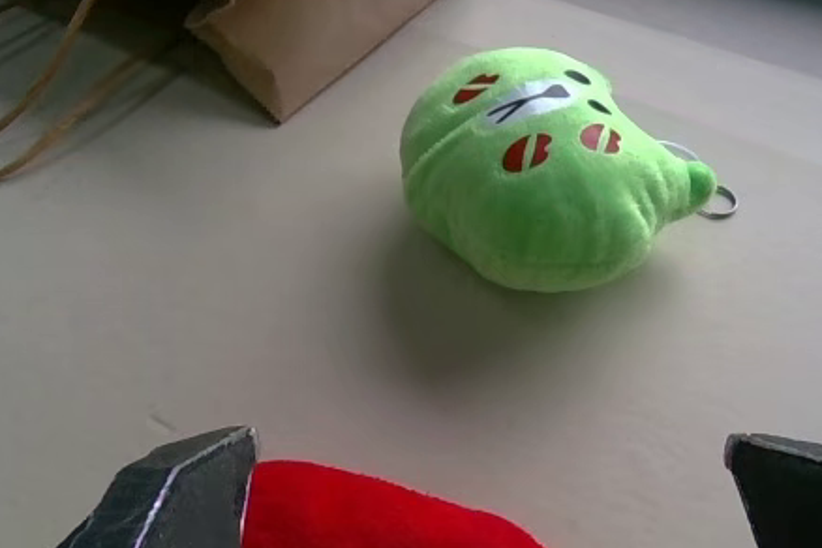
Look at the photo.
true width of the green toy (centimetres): 8.5
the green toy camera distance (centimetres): 20.6
